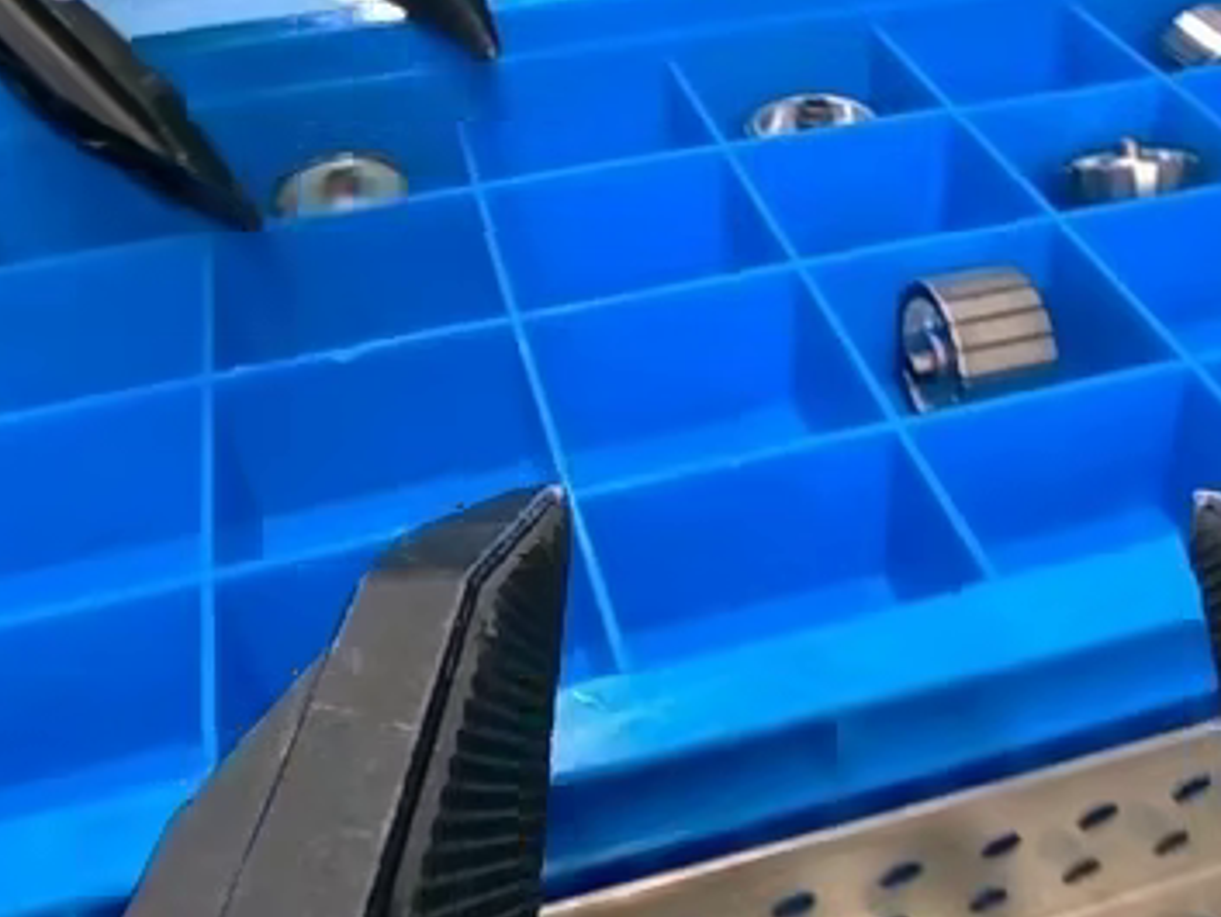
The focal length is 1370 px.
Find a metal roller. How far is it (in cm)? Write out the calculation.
Location: (973, 330)
Edges: (897, 352), (1044, 315)
Size in the image = √((1044 - 897)² + (352 - 315)²) = 152 px
Real size ≈ 3.0 cm
Depth = focal length × real size / size in the image = 1370 × 3.0 / 152 = 27.0 cm
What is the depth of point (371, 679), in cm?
7.3
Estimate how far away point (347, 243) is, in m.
0.277
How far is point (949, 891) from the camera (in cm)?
18.7
